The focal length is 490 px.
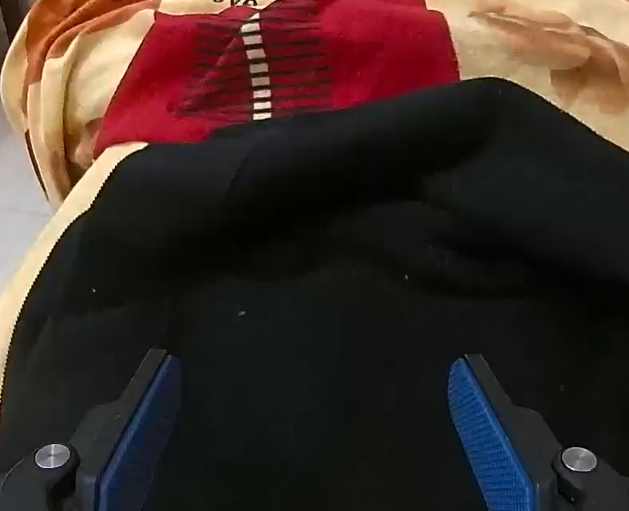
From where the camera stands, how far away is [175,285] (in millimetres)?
203

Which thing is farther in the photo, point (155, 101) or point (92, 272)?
point (155, 101)

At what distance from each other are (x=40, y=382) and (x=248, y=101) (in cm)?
21.9

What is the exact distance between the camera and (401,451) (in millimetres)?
164

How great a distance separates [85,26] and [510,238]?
417 millimetres

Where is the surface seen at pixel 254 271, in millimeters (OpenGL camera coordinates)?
(-26, -7, -212)

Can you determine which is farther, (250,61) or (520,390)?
(250,61)

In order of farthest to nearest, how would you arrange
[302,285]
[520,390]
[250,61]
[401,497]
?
1. [250,61]
2. [302,285]
3. [520,390]
4. [401,497]

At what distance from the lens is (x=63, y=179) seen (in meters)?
0.423

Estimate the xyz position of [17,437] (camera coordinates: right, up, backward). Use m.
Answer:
(-0.107, -0.067, -0.146)

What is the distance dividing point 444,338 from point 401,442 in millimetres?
47

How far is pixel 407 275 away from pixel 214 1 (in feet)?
1.096

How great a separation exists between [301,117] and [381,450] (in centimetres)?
15.0

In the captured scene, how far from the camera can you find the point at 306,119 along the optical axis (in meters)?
0.223

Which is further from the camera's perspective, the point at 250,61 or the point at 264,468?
the point at 250,61

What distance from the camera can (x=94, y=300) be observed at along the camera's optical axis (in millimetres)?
183

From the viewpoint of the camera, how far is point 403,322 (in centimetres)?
19.6

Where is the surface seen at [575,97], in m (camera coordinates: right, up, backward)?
(0.163, 0.098, -0.266)

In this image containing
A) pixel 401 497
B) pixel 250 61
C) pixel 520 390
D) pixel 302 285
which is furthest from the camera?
pixel 250 61

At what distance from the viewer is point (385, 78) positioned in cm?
28.8

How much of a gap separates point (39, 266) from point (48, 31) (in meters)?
0.313

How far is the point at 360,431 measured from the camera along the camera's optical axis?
6.64 inches

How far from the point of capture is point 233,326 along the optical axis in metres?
0.195
